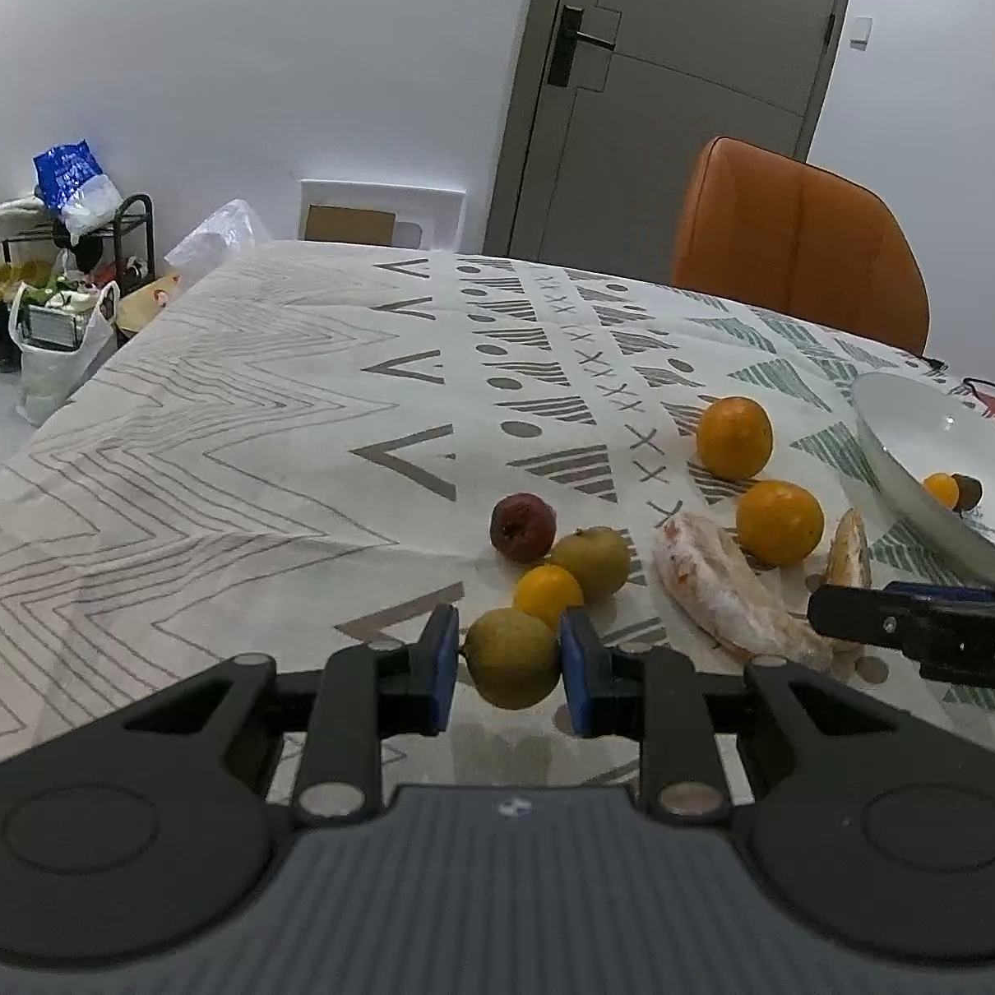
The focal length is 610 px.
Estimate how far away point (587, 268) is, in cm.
167.8
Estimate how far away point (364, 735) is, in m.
0.072
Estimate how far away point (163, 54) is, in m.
1.164
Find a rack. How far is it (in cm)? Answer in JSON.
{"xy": [127, 220], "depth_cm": 136.6}
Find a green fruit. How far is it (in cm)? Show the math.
Position in the image: (598, 555)
Edge pixels: (572, 533), (620, 586)
Span in the image = sqrt((620 - 572)^2 + (586 - 533)^2) = 72 px
Physical span ≈ 2.5 cm
Distance from the camera = focal length * physical span / span in the image = 610 * 2.5 / 72 = 21.2 cm
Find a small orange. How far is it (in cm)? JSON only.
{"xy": [780, 517], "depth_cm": 23.2}
